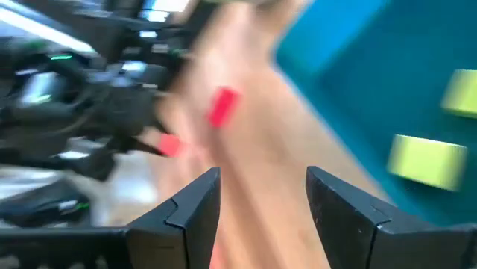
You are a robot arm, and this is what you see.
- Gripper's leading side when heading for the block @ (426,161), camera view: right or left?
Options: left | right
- right
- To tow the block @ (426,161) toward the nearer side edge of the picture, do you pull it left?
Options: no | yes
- no
